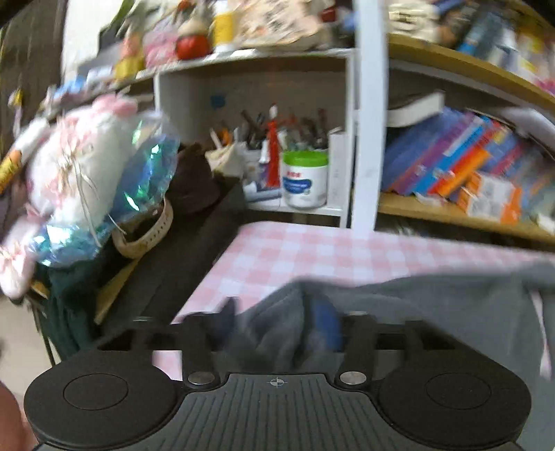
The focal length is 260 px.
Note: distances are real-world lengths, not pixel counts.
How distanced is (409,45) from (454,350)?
0.424 m

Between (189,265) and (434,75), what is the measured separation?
55.5cm

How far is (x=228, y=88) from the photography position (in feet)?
2.046

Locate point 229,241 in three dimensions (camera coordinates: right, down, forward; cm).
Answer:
(-7.5, 0.3, 39.2)

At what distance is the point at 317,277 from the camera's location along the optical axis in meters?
0.312

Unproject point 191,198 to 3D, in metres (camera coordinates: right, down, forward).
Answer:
(-0.121, -0.058, 0.345)

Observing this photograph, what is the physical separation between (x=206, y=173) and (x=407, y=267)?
313 millimetres

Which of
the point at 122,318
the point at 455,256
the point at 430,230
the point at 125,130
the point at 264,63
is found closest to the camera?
the point at 122,318

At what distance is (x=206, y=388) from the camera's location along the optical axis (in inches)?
2.22

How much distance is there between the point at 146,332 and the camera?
80mm

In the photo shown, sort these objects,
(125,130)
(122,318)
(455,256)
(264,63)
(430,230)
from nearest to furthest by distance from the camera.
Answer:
(122,318) → (125,130) → (455,256) → (430,230) → (264,63)

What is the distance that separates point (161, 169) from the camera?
273 mm

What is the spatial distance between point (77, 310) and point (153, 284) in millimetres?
95

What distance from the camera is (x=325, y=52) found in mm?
356

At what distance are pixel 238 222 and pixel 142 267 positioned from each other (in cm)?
19.1

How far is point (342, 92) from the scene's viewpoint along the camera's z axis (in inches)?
21.80

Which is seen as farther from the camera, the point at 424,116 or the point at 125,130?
the point at 424,116

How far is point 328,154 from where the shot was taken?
0.467 metres

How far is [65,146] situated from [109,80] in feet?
1.238

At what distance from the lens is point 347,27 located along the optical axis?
0.328m

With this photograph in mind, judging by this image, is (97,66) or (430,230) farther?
(97,66)

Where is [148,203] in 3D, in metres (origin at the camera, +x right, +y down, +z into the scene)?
(-0.148, -0.042, 0.269)

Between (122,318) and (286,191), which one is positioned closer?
(122,318)
